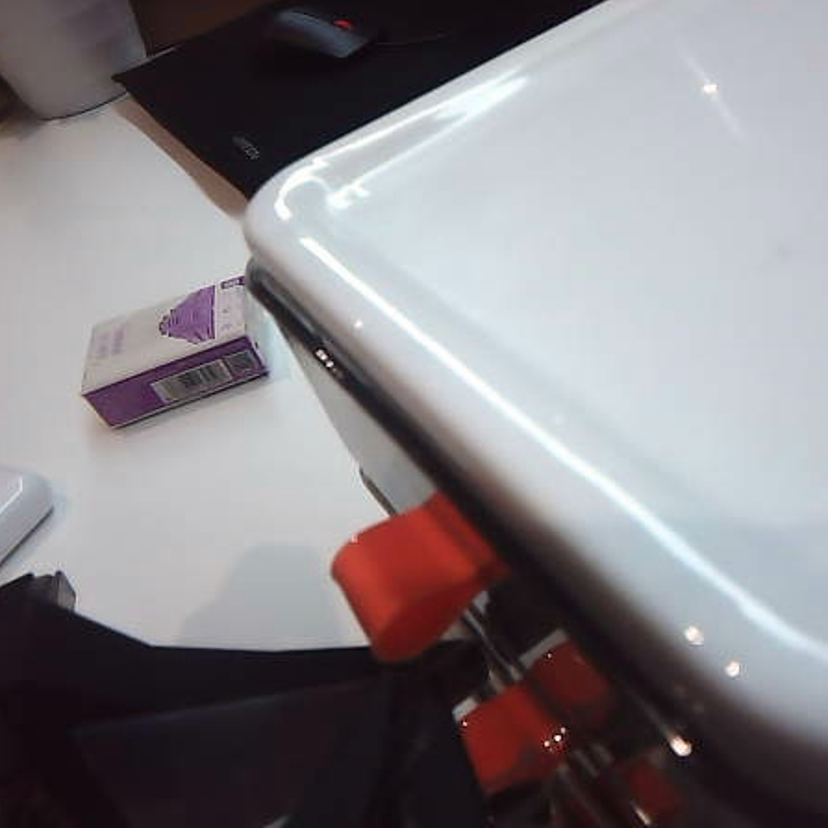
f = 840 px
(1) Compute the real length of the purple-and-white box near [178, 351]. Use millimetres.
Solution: 75 millimetres
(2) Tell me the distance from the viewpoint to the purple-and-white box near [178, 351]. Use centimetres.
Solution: 36.5 centimetres
